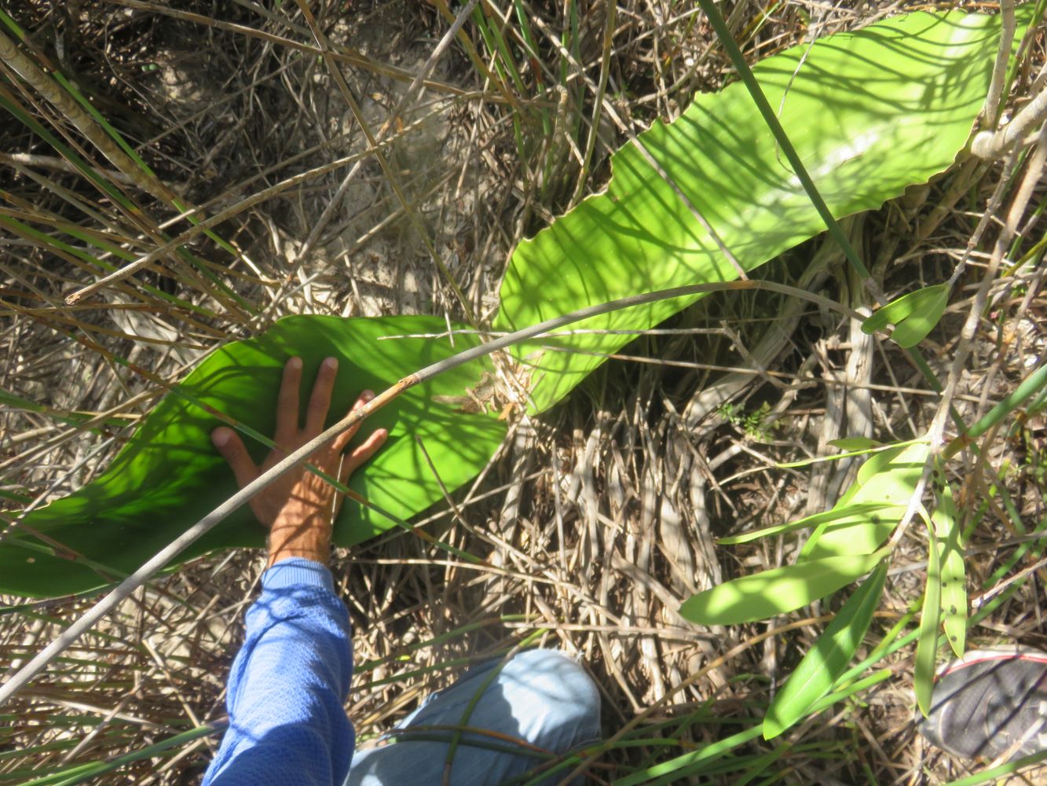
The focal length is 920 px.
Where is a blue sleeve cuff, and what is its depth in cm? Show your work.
Location: (298, 574)
Opposite edges: (261, 574), (330, 574)
Span in pixels = 330 - 261 = 69 px
Physical span ≈ 6.8 cm
Depth = focal length * physical span / span in pixels = 920 * 6.8 / 69 = 90.7 cm
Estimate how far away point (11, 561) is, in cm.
79.1
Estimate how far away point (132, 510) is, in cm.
84.7
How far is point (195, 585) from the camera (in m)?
1.062
